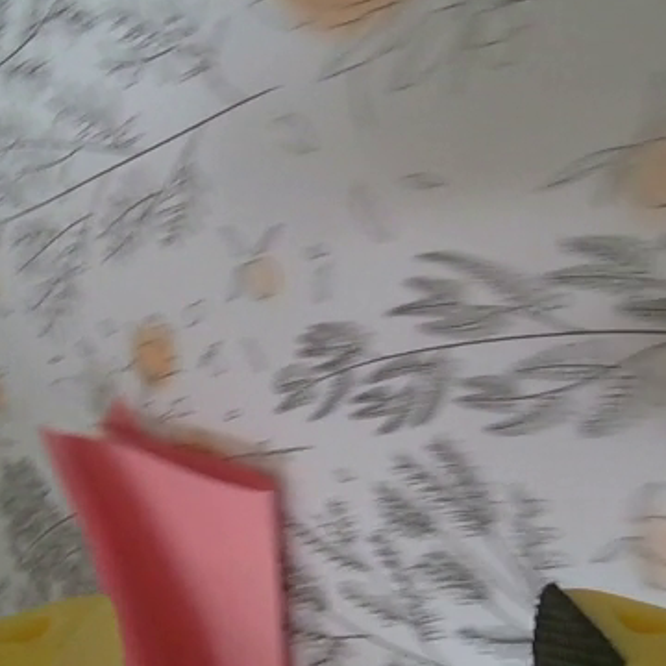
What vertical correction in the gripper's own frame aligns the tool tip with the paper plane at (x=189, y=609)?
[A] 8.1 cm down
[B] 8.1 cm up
A
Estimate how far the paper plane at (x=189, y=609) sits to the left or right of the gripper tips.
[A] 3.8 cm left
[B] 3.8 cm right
A
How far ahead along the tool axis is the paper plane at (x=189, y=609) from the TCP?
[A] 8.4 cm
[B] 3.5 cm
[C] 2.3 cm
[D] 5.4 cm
A
